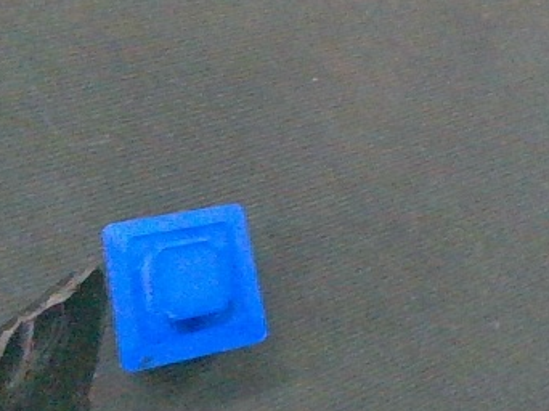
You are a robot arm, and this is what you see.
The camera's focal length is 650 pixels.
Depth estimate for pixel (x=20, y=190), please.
Approximately 27.8 cm
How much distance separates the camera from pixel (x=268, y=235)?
Approximately 29.5 cm
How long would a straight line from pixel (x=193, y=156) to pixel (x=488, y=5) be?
Approximately 19.4 cm
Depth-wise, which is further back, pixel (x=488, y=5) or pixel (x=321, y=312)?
Pixel (x=488, y=5)
